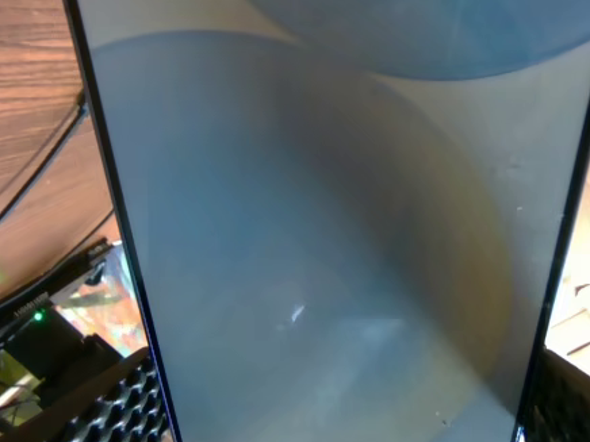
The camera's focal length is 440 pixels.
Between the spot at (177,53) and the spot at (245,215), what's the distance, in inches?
1.1
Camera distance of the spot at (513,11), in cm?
5.8
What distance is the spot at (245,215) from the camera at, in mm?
75
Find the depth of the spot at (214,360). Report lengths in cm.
8.9
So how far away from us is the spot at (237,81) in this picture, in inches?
2.6
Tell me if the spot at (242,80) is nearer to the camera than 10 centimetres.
Yep
